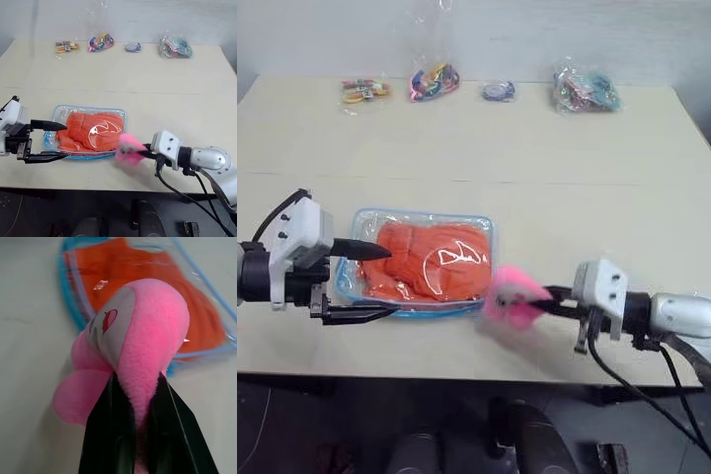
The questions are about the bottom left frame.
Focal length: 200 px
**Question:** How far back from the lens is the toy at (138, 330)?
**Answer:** 2.7 in

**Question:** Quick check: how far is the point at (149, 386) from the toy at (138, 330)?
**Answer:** 0.8 in

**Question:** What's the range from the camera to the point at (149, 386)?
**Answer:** 2.5 in

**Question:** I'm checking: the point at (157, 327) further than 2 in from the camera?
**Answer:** Yes

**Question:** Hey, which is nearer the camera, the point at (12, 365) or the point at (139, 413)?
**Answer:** The point at (139, 413)

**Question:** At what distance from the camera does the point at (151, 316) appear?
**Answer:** 2.9 in

